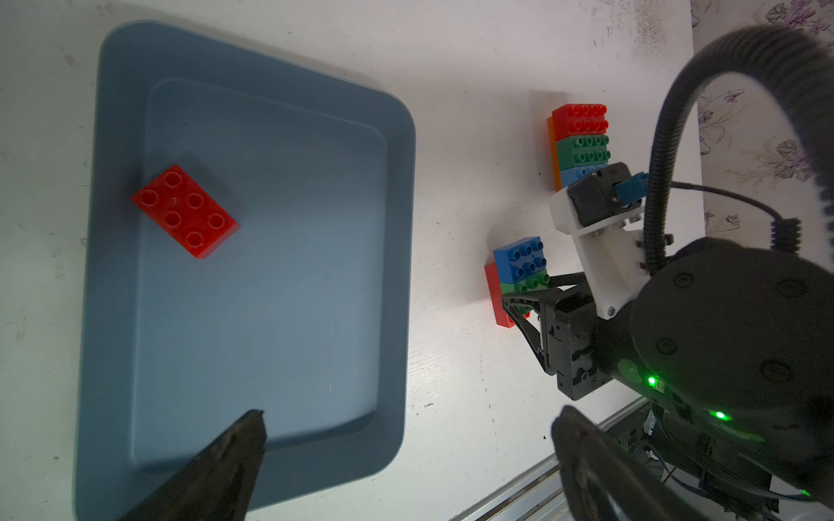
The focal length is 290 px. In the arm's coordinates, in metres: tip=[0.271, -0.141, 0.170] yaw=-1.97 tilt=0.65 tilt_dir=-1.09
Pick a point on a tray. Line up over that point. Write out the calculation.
Tray: at (253, 360)
Spot straight below the gripper: (326, 325)
Offset right in the picture ~ -0.052 m
Offset up in the picture ~ -0.020 m
Picture right, in the arm's axes = (cos(yaw), sin(yaw)) = (cos(-1.97), sin(-1.97)) = (-0.389, -0.921)
Picture up, in the arm's axes = (-sin(yaw), cos(yaw)) = (0.921, -0.389)
Move = offset right * picture right + offset up * picture up = -0.052 * (-0.389, -0.921) + (-0.020) * (0.921, -0.389) = (0.002, 0.056) m
New position = tip + move = (0.271, -0.141) + (0.002, 0.056) = (0.273, -0.085) m
Length of the move = sqrt(0.002**2 + 0.056**2) = 0.056 m
Lined up to begin with (within 0.02 m)? 0.056 >= 0.02, so no
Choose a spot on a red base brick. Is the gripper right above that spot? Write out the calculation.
Red base brick: at (493, 293)
Spot straight below the gripper: (326, 325)
Offset right in the picture ~ 0.172 m
Offset up in the picture ~ 0.016 m
Picture right, in the arm's axes = (cos(yaw), sin(yaw)) = (cos(-1.97), sin(-1.97)) = (-0.389, -0.921)
Picture up, in the arm's axes = (-sin(yaw), cos(yaw)) = (0.921, -0.389)
Move = offset right * picture right + offset up * picture up = 0.172 * (-0.389, -0.921) + 0.016 * (0.921, -0.389) = (-0.052, -0.165) m
New position = tip + move = (0.271, -0.141) + (-0.052, -0.165) = (0.219, -0.306) m
Length of the move = sqrt((-0.052)**2 + (-0.165)**2) = 0.173 m
Lined up (within 0.02 m)? 0.173 >= 0.02, so no
